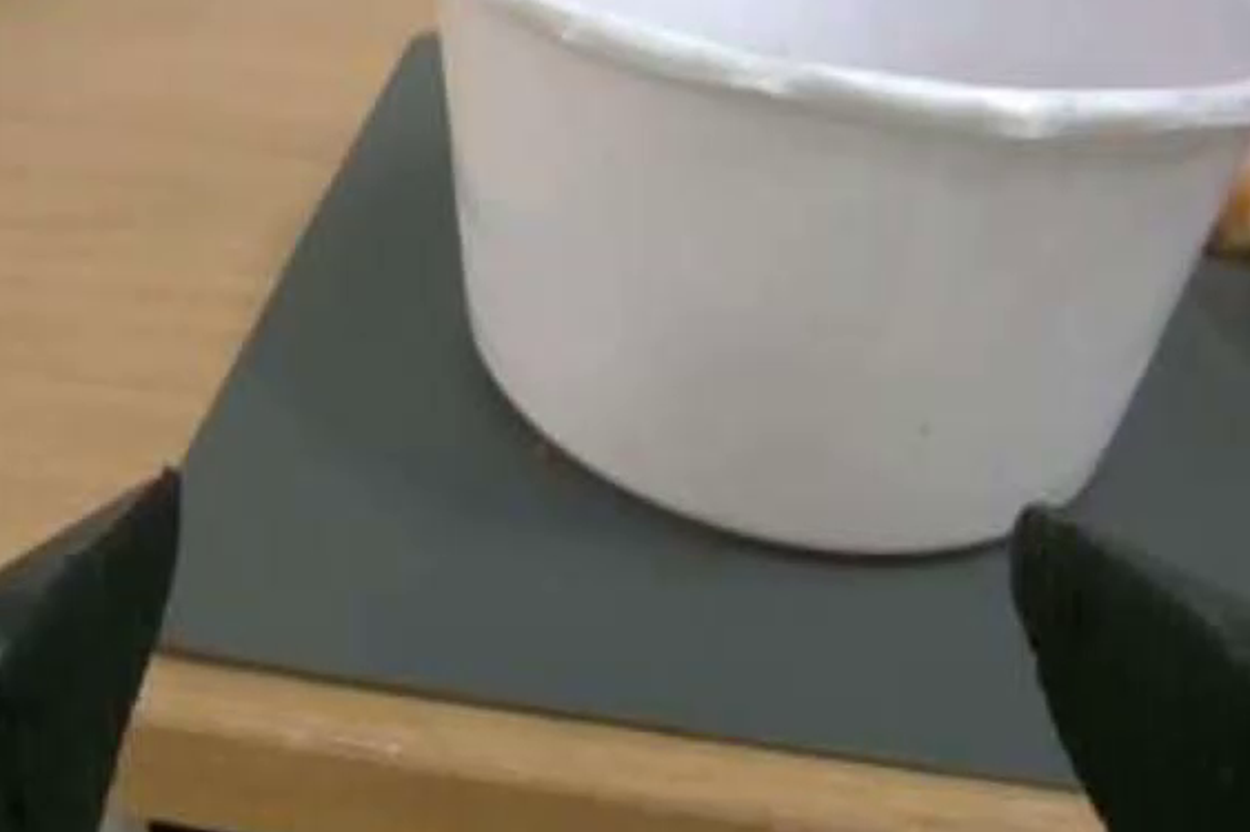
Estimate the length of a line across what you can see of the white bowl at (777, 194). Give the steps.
Actual span ≈ 17.4 cm
Edge pixels: (454, 137), (1188, 268)
Span in pixels = √((1188 − 454)² + (268 − 137)²) = 746 px
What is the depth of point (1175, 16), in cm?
30.3
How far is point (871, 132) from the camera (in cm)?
20.6
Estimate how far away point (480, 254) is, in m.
0.288
